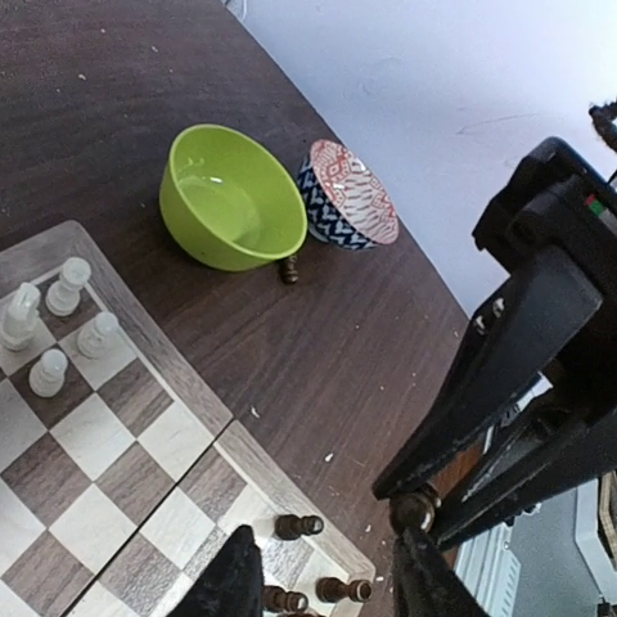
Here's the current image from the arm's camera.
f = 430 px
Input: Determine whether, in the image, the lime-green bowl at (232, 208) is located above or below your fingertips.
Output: Above
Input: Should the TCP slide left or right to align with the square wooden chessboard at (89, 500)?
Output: Left
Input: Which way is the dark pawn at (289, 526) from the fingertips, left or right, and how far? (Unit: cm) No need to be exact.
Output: Left by 2 cm
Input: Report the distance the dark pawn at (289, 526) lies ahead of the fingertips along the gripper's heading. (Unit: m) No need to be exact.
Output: About 0.09 m
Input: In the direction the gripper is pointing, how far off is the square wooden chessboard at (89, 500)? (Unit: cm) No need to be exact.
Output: About 5 cm
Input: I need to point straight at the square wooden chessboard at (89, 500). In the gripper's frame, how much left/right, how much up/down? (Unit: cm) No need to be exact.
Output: Left by 10 cm; down by 5 cm
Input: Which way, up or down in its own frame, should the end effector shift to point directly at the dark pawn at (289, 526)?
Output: Down
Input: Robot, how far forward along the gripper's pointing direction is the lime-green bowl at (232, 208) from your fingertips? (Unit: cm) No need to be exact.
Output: About 26 cm
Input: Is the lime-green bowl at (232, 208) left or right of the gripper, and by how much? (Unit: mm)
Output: Left by 76 mm
